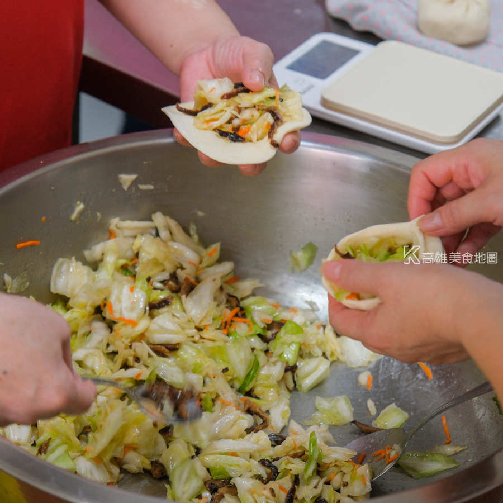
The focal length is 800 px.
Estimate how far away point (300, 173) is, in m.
0.77
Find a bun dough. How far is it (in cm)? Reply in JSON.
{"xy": [228, 147], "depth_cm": 68.1}
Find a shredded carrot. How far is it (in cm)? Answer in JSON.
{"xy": [119, 319], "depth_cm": 73.0}
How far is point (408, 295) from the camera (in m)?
0.54
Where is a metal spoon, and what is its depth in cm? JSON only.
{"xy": [400, 435], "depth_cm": 65.9}
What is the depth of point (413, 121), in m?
0.81
